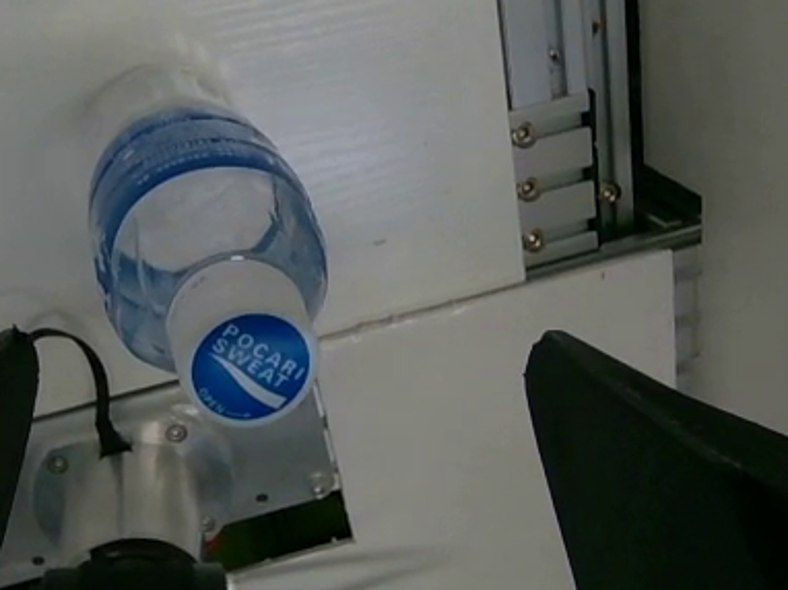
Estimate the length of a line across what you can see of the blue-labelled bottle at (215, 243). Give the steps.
Real size ~ 5.9 cm
Endpoints: (95, 254), (321, 234)
Size in the image = sqrt((321 - 95)**2 + (254 - 234)**2) = 227 px
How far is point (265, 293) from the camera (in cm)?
16.5
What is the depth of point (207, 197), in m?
0.20
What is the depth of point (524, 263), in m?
0.42
